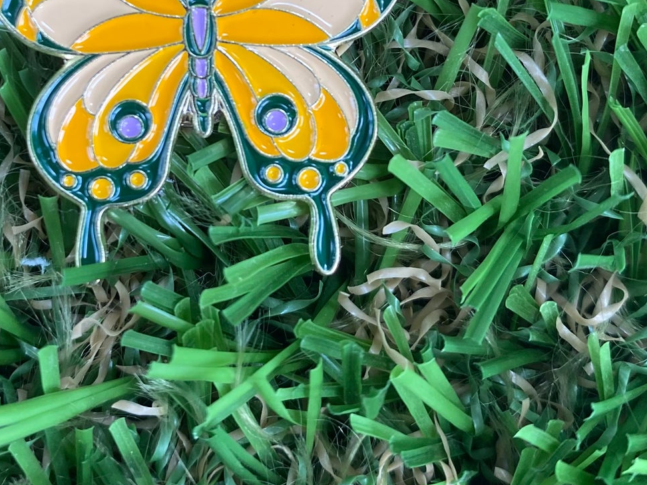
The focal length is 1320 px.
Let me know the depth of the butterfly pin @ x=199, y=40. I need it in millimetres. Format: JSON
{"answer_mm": 118}

